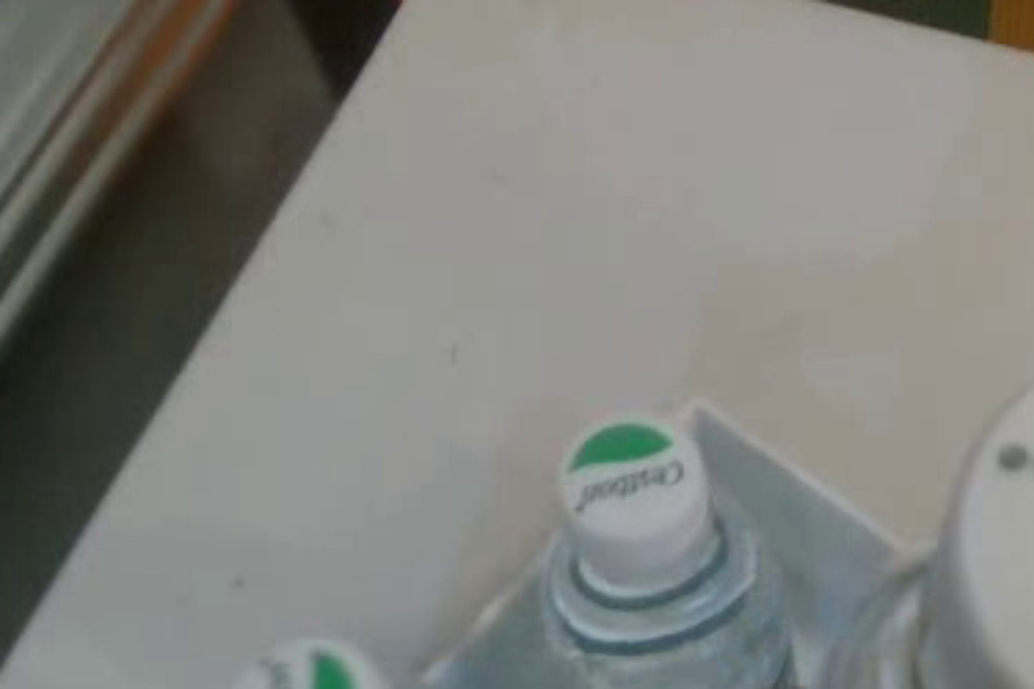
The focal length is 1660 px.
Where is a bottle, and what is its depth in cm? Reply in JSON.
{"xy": [665, 593], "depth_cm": 37.5}
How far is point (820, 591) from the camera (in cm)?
54.5
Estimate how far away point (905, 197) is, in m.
0.614
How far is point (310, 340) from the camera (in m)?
0.610
